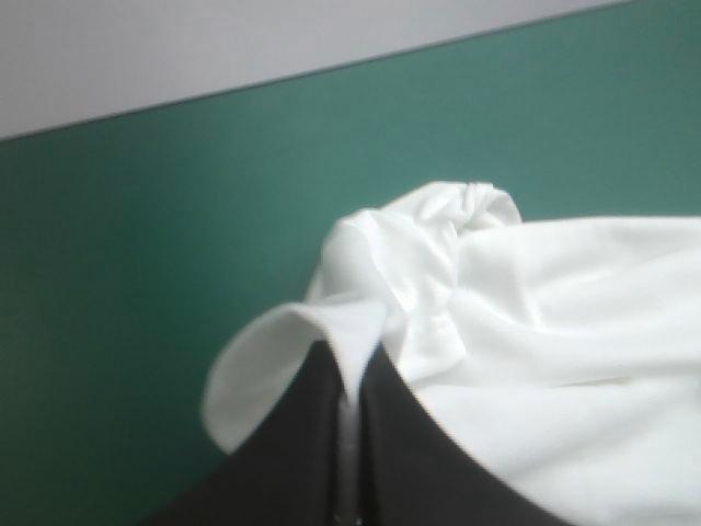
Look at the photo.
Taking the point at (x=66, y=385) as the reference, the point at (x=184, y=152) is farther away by 63 millimeters.
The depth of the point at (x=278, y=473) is 69 millimeters.
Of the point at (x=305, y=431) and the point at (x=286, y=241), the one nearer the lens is the point at (x=305, y=431).
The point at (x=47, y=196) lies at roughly 283 millimeters from the camera.
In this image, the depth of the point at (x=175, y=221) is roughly 279 millimeters.
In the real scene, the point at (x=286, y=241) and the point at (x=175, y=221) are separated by 58 millimeters, point to point.
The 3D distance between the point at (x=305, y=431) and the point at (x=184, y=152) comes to 246 millimeters.
